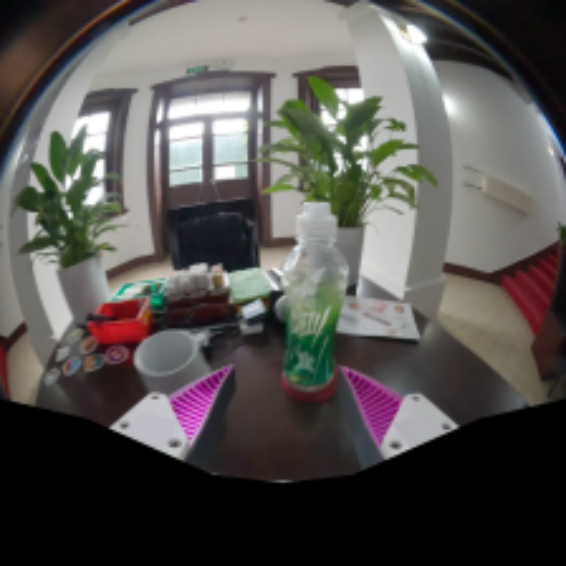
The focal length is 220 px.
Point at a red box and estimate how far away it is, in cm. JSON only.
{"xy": [114, 332], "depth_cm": 32.4}
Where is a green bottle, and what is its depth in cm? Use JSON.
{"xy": [314, 274], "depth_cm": 19.8}
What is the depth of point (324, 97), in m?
0.417
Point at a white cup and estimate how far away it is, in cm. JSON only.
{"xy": [168, 360], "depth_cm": 25.6}
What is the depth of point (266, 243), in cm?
352.1
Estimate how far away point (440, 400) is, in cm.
21.8
